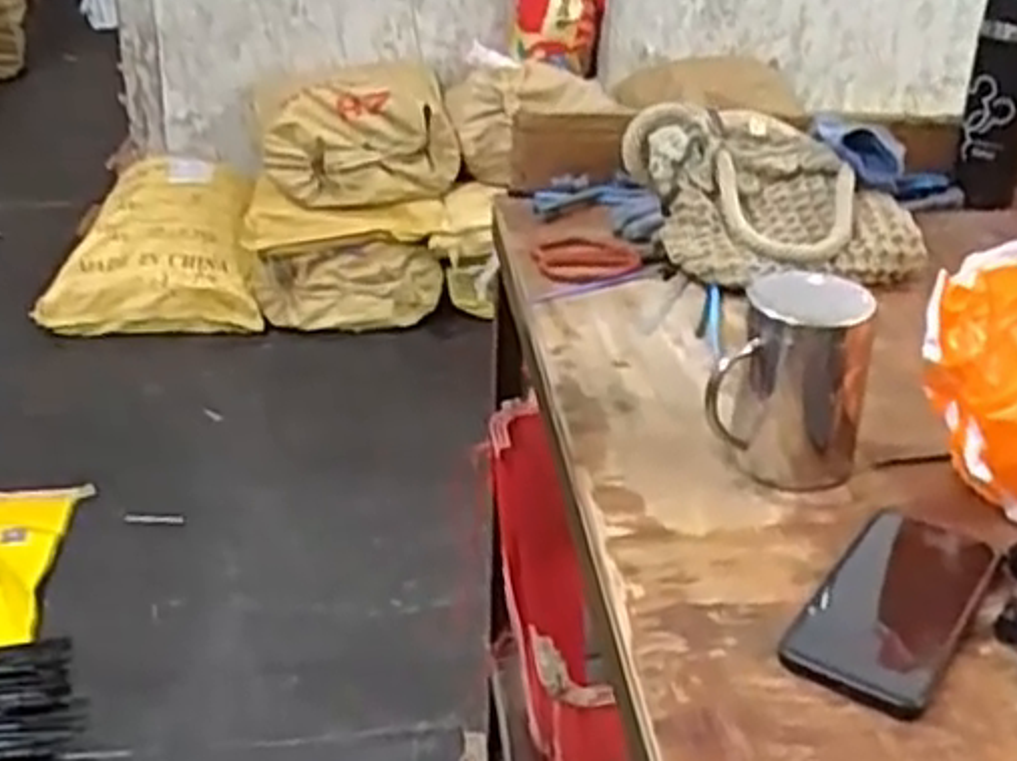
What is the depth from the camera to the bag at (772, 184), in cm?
109.8
